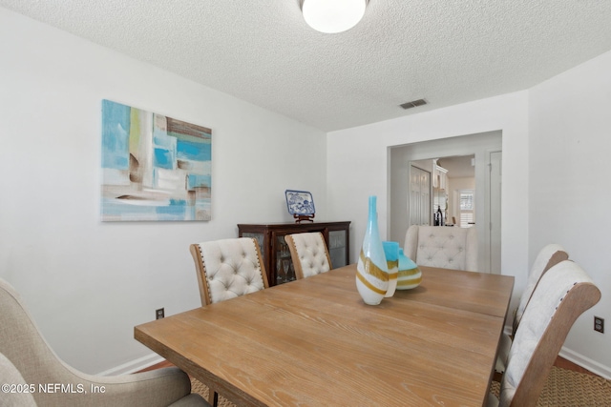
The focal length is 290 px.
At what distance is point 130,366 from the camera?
2193mm

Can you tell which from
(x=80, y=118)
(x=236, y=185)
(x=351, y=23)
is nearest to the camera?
(x=351, y=23)

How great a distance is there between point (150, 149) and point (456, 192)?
8370 mm

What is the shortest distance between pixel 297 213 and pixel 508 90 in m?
2.50

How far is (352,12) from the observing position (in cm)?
154

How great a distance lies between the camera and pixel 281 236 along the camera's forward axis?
2.87 metres

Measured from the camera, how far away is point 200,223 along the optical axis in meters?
2.69

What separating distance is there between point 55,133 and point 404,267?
2308 millimetres

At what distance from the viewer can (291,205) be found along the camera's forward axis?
344 cm

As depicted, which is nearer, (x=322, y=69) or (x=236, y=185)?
(x=322, y=69)

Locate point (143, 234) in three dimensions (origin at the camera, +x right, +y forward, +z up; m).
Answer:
(-1.28, 2.29, -0.24)

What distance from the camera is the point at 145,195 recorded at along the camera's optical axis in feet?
7.47

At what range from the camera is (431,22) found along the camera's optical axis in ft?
5.94

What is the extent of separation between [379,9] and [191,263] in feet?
7.83

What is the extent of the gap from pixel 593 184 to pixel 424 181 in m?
2.71

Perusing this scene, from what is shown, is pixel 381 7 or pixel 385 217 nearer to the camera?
pixel 381 7

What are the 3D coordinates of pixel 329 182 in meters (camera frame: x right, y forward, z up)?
(0.36, 4.31, 0.31)

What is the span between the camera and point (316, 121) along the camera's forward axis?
12.6ft

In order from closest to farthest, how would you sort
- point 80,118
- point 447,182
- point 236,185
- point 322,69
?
point 80,118 → point 322,69 → point 236,185 → point 447,182

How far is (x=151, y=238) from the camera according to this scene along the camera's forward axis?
7.67 feet

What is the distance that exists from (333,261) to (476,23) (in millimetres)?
2701

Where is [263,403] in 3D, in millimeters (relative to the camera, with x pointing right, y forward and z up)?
(-89, 625, -432)

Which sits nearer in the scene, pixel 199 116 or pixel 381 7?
pixel 381 7
